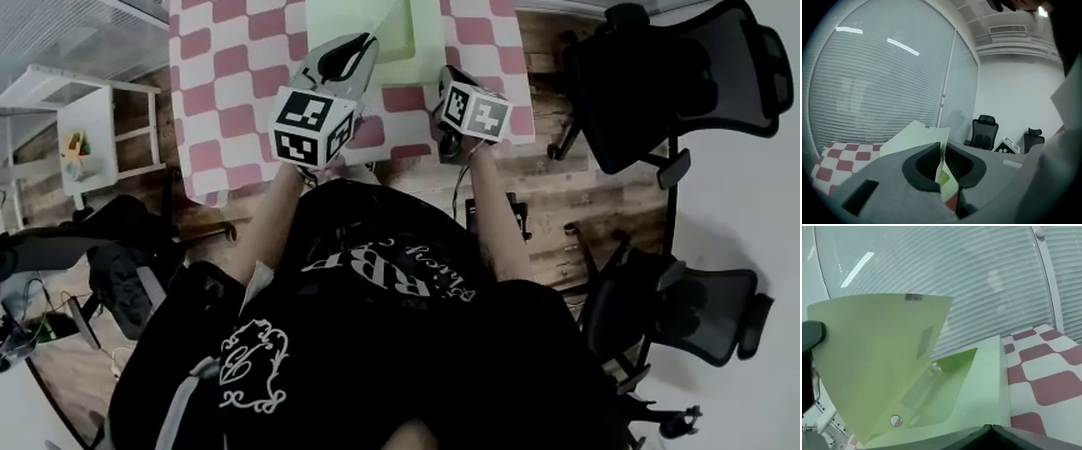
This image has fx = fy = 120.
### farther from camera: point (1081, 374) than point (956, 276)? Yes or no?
No

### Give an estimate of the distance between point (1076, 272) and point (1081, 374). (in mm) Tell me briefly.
460 mm

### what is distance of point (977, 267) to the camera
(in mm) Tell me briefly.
Roughly 452 mm.

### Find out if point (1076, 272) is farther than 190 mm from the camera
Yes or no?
Yes

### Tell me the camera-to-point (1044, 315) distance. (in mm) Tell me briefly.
About 401 mm from the camera.

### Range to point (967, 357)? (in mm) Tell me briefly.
Somewhere near 350 mm.

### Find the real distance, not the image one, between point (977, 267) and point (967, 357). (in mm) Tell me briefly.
I'd say 348 mm.

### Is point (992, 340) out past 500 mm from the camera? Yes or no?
No

